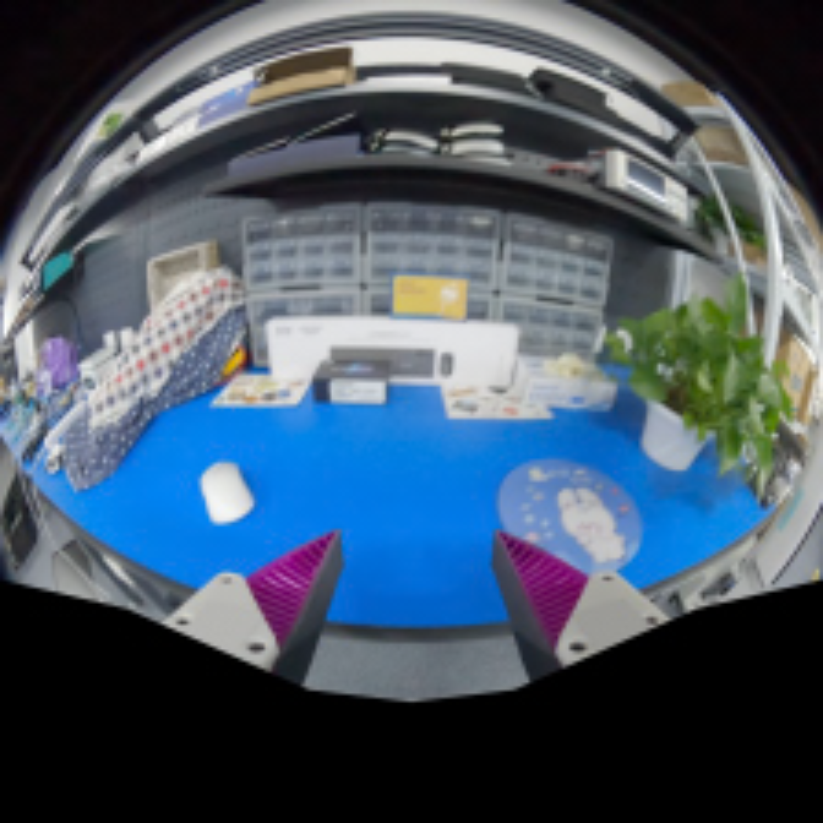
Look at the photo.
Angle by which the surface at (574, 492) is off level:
1 deg
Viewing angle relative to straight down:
60 deg
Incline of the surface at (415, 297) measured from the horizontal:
89 deg
